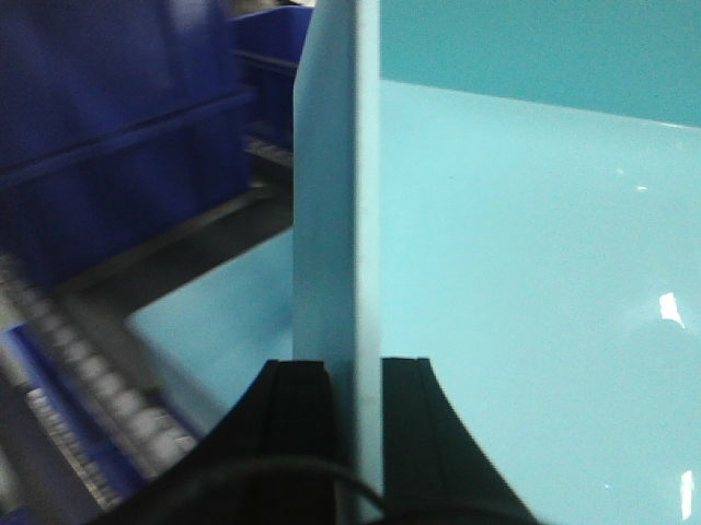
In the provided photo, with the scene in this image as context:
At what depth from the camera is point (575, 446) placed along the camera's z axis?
20.1 centimetres

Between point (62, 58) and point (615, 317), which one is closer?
point (615, 317)

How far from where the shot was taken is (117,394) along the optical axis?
20.62 inches

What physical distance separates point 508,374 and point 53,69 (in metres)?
0.531

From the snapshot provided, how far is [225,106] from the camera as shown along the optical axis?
0.710 m

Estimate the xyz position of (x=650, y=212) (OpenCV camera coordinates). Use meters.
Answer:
(0.135, -0.011, 0.237)

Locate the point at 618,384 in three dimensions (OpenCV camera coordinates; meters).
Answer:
(0.109, 0.057, 0.212)

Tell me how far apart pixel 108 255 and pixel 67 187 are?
4.50 inches

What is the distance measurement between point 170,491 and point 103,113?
0.607 metres

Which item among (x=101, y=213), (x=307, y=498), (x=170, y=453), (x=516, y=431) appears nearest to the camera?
(x=307, y=498)

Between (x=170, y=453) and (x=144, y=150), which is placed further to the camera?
(x=144, y=150)

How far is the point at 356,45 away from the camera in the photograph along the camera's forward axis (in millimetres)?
116

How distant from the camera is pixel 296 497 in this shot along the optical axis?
0.070 meters

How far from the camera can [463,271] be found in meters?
0.217

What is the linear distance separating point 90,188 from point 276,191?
0.943ft

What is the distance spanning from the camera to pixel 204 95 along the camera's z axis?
0.692 meters

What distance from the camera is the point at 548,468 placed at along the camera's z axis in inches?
7.75

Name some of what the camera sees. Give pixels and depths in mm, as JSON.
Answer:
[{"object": "light-blue bin", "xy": [527, 273], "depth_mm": 219}]
